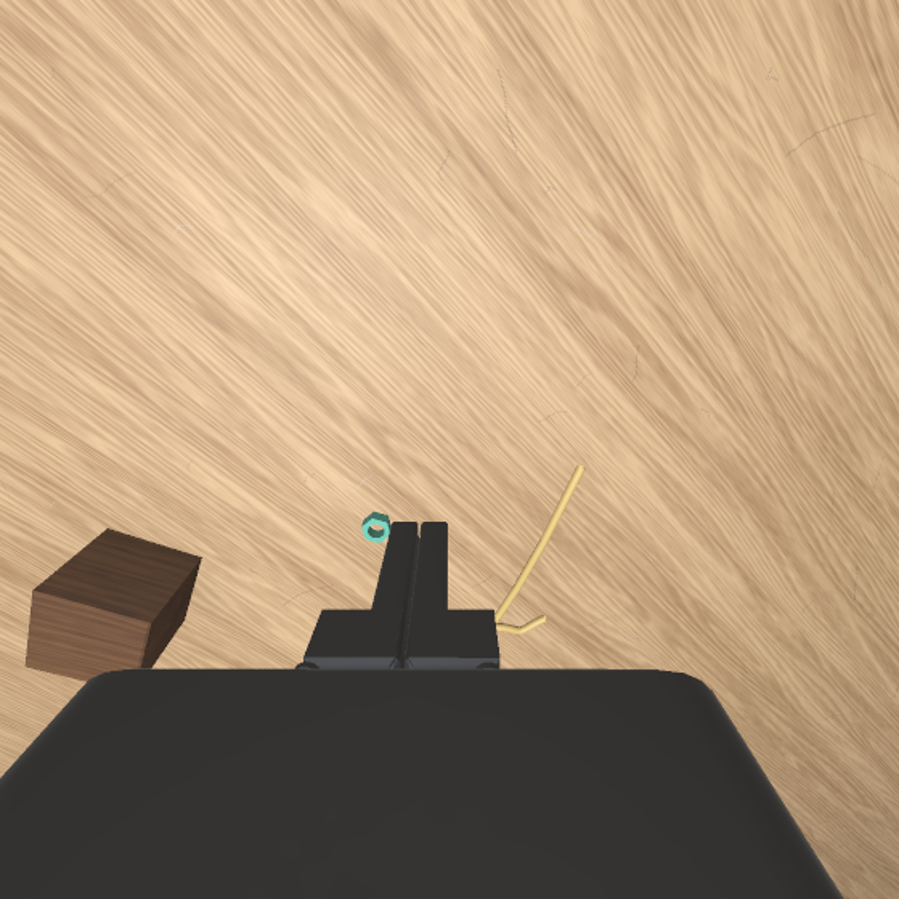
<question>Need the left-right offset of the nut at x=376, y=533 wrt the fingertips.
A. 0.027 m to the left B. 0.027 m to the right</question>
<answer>A</answer>
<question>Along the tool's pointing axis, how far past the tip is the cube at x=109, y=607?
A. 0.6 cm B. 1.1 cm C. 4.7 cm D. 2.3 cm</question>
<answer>D</answer>
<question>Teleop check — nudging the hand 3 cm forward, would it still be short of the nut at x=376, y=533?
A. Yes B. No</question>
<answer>A</answer>
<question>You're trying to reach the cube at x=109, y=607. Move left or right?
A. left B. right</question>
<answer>A</answer>
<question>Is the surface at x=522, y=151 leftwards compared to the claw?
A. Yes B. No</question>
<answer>B</answer>
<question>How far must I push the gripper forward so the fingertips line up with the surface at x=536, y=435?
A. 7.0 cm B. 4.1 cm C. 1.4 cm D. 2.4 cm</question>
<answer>A</answer>
